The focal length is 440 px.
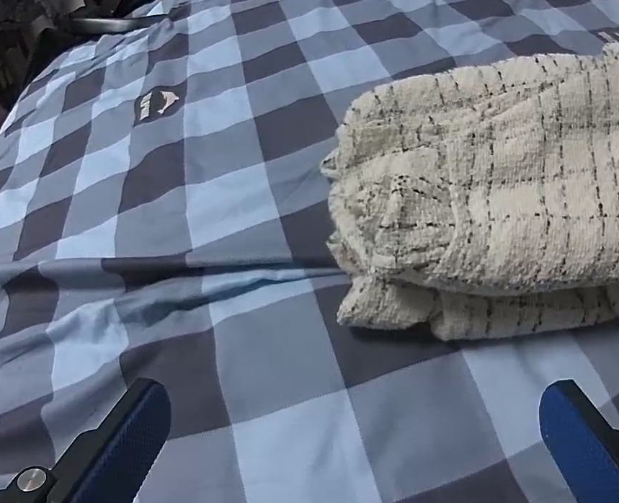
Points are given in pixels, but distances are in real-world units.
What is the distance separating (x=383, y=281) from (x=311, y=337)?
0.072 m

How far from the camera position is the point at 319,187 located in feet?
1.268

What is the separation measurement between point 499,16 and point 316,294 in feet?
1.632

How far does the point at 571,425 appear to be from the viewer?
0.085 m

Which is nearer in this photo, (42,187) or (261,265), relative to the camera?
(261,265)

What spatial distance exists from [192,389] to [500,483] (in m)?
0.213

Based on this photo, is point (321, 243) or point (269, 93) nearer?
point (321, 243)

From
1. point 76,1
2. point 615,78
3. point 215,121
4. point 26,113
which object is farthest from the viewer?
point 76,1

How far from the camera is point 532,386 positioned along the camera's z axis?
0.814ft

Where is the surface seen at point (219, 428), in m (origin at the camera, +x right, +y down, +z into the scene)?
(-0.062, 0.117, 0.277)

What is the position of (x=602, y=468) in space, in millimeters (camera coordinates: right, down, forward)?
(58, 45, 67)

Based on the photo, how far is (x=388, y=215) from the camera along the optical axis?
228mm

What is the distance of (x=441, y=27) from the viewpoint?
0.523m

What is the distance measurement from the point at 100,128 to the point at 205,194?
0.856 feet

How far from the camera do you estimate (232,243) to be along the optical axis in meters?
0.367

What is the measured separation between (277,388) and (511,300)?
16.1cm

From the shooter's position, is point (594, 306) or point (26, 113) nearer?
point (594, 306)

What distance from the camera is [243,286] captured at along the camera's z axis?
0.341 meters

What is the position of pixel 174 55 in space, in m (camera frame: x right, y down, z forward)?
(-0.219, -0.305, 0.627)

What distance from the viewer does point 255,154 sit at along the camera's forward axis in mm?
433

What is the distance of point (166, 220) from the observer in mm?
405

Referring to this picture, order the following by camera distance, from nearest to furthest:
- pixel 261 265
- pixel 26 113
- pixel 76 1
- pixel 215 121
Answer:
pixel 261 265 → pixel 215 121 → pixel 26 113 → pixel 76 1

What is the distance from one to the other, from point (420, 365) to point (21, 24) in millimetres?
1683
